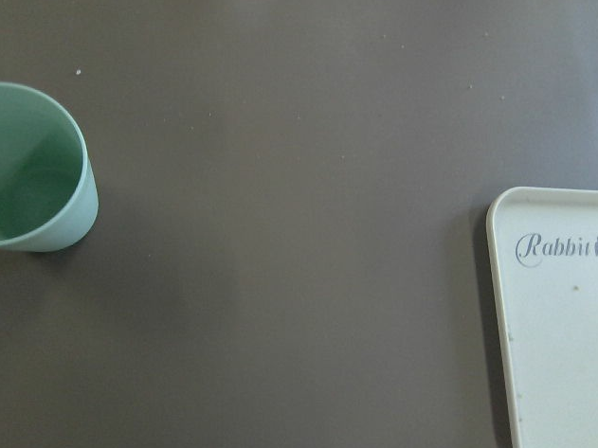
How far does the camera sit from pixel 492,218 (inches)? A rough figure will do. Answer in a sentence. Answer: The camera is separated from pixel 492,218 by 14 in.
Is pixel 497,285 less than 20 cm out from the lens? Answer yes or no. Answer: no
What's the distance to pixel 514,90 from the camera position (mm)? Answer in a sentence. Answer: The distance between the lens and pixel 514,90 is 418 mm.
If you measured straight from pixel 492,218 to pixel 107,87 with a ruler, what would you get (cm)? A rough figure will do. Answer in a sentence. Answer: Pixel 492,218 and pixel 107,87 are 31 cm apart.
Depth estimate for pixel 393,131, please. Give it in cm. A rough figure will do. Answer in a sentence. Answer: The distance from the camera to pixel 393,131 is 37 cm.
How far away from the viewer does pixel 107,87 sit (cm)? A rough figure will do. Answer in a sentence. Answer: The distance between the lens and pixel 107,87 is 32 cm.
